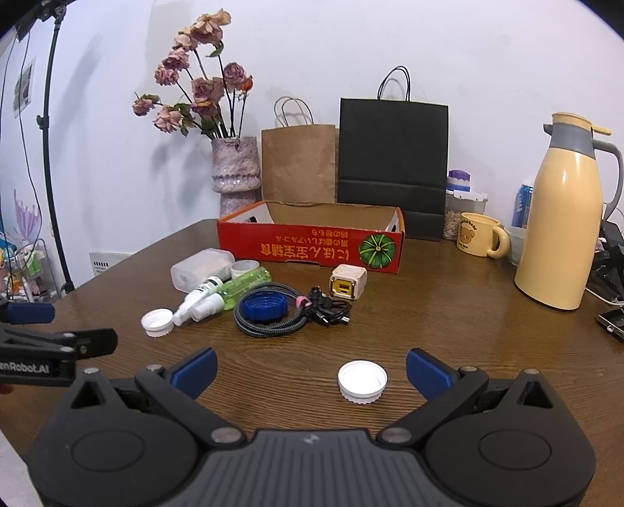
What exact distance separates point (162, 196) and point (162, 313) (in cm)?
75.8

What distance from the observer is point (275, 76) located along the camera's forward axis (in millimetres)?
659

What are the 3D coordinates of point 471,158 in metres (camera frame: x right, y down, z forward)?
(0.425, -0.330, 0.644)

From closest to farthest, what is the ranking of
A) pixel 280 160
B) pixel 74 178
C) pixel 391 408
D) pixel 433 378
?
pixel 433 378
pixel 391 408
pixel 280 160
pixel 74 178

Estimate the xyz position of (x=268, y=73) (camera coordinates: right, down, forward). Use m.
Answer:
(-0.128, -0.591, 0.658)

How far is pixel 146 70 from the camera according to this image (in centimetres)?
69.8

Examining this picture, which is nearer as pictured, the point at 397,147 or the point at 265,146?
the point at 397,147

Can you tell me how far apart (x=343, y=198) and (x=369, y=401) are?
1.731ft

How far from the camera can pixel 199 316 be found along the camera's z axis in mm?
319

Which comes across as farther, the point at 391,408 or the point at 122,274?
the point at 122,274

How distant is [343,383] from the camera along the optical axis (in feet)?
0.74

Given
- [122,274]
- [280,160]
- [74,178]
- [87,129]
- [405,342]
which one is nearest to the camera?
[405,342]

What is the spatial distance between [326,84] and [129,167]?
775mm

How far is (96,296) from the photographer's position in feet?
1.28

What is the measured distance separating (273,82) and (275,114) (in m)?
0.10

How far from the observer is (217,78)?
52.1cm

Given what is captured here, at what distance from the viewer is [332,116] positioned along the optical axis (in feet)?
2.24

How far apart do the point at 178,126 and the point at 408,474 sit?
0.79m

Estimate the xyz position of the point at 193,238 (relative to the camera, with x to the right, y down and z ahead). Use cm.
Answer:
(-29.4, -10.7, 66.6)

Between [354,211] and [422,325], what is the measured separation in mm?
395

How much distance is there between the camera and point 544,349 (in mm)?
266

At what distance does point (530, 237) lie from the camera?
37.4cm

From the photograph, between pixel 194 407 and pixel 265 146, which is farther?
pixel 265 146
